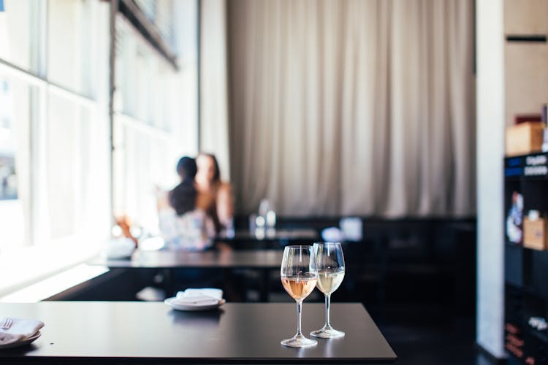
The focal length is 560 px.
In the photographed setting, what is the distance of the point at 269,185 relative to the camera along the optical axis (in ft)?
21.0

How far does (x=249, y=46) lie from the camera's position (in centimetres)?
645

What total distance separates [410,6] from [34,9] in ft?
15.5

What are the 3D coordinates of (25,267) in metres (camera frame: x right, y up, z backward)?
(-1.12, -0.38, -2.50)

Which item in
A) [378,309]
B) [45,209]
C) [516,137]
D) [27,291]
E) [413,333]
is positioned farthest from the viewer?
[378,309]

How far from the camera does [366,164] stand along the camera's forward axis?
6.35 metres

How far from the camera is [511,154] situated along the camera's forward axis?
3.55 metres

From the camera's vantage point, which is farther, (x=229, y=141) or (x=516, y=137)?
(x=229, y=141)

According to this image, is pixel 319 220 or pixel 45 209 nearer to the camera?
pixel 45 209

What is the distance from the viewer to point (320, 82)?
6.42 m

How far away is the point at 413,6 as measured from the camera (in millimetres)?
6367

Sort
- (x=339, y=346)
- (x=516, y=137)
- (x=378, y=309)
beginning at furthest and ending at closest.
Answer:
(x=378, y=309) > (x=516, y=137) > (x=339, y=346)

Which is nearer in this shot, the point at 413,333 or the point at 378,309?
the point at 413,333

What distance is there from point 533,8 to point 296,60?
10.2 feet

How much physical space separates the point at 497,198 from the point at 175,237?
2181mm

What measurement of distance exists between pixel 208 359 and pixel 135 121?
3311mm

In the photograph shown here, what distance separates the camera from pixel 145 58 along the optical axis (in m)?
4.88

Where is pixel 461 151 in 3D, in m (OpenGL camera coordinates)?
(2.10, 0.35, -6.22)

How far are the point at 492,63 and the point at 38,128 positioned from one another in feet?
9.64

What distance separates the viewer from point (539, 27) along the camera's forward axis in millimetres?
3680

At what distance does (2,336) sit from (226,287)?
2.11 metres

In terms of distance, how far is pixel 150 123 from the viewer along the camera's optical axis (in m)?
4.98

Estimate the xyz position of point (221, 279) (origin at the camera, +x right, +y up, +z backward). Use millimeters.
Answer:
(-342, -639, -3641)
